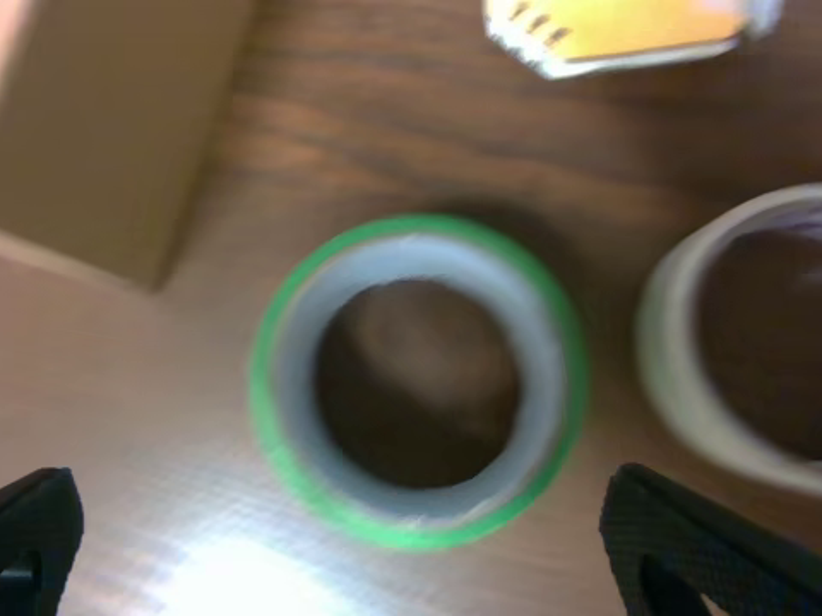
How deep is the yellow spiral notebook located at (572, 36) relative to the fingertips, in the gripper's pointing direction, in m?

~0.137 metres

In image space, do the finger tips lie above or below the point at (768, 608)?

above

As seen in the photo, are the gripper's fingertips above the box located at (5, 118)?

no

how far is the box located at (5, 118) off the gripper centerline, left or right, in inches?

left: 3.1 inches

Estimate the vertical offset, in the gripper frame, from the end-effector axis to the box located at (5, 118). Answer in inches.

up: 2.3 inches

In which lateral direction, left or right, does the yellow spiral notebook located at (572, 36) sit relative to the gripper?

right

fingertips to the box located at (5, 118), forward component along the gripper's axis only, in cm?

~6.3 centimetres

